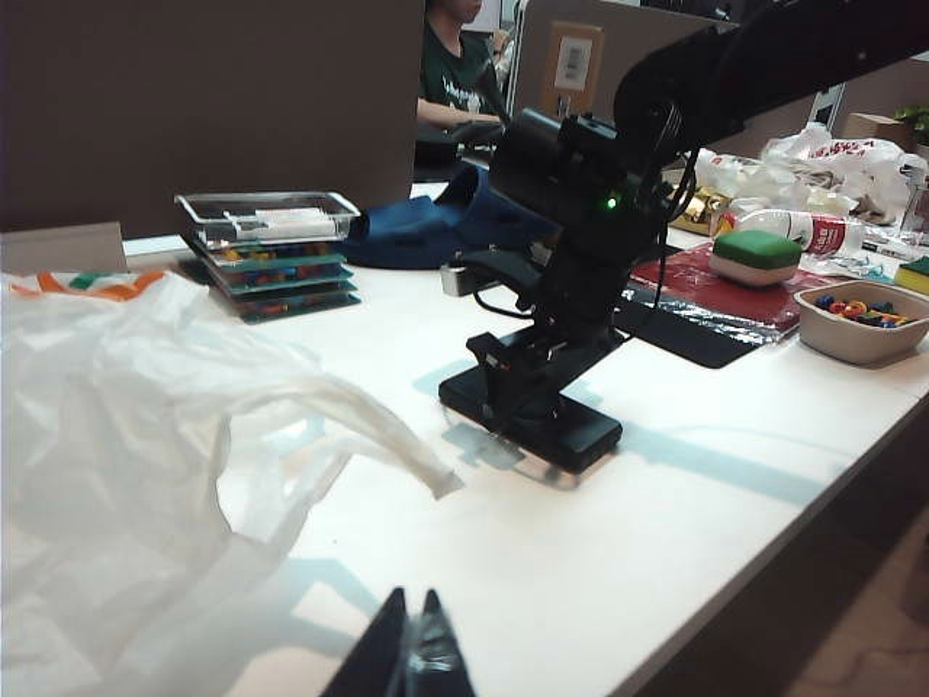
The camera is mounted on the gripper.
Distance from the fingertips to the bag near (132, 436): 20.1 centimetres.
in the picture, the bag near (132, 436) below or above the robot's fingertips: Above.
